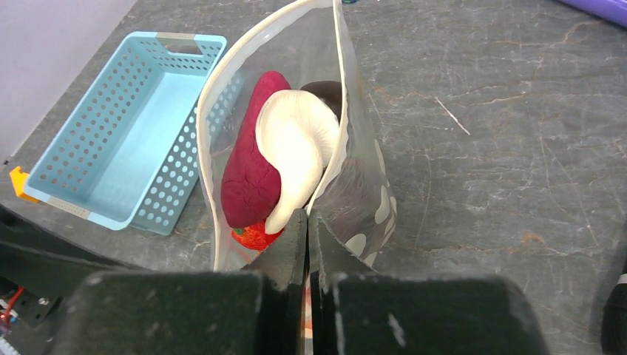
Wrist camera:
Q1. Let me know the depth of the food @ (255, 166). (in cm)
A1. approximately 19.7 cm

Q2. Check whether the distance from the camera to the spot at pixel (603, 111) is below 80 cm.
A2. yes

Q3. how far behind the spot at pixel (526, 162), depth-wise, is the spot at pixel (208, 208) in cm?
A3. approximately 8.5 cm

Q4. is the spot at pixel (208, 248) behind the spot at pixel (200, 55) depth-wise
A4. no

